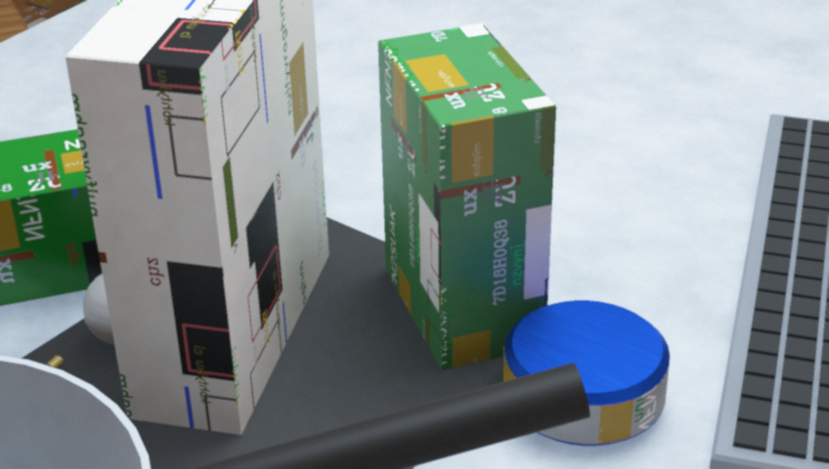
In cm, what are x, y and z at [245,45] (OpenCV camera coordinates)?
(-7.9, -8.9, 66.2)

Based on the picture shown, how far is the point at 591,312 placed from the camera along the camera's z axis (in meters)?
0.747

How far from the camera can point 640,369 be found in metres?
0.706

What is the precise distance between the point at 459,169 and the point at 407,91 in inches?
2.19

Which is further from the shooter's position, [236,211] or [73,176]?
[73,176]

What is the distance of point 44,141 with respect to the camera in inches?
32.97

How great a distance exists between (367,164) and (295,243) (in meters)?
0.178

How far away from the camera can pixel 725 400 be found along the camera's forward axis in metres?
0.719

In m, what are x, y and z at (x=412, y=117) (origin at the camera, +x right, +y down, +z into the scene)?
(-0.001, -0.060, 0.722)

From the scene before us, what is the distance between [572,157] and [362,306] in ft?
0.705

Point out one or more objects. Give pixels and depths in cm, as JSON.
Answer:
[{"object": "can", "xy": [603, 361], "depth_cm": 71.2}]

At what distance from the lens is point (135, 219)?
2.163ft

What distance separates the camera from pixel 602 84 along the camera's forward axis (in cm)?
103.7

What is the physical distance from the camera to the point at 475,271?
2.405 ft

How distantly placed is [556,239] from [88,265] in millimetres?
282

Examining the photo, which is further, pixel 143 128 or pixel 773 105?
pixel 773 105

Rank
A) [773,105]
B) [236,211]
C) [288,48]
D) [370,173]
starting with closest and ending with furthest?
[236,211] < [288,48] < [370,173] < [773,105]

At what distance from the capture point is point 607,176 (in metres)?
0.929
